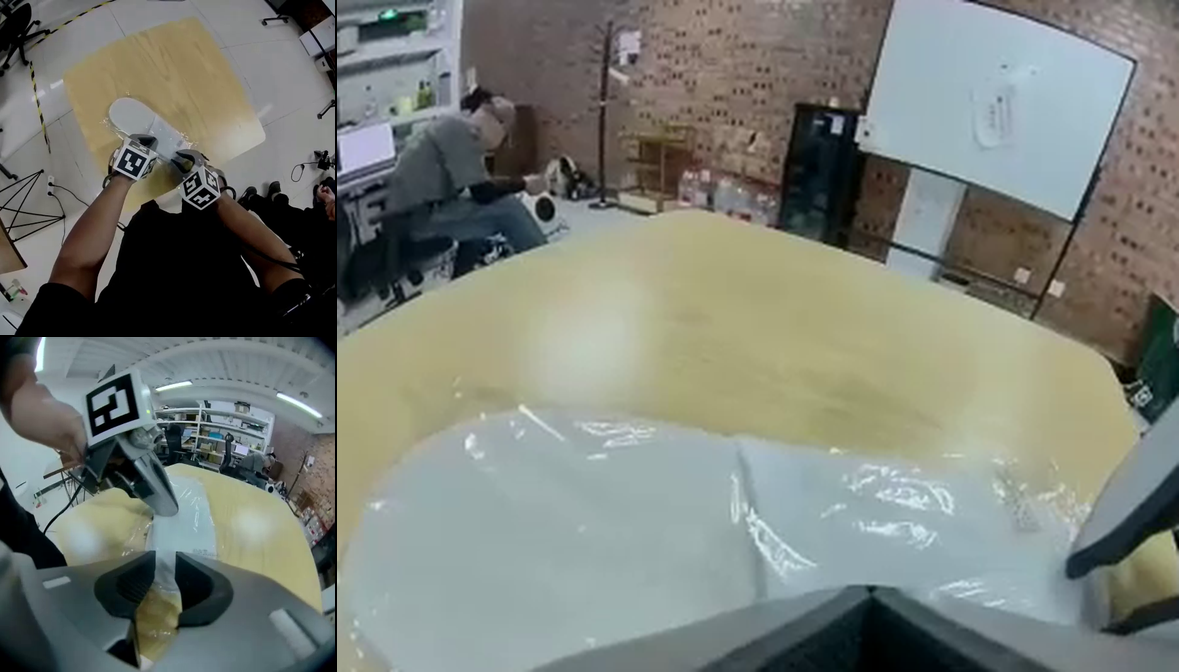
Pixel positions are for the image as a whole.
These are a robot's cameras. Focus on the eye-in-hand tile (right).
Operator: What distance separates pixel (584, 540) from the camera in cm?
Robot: Its depth is about 12.4 cm.
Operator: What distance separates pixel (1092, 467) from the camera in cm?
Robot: Its depth is about 15.4 cm.
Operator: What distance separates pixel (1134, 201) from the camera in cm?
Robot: Its depth is about 151.2 cm.
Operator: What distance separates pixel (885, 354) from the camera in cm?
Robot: Its depth is about 25.1 cm.
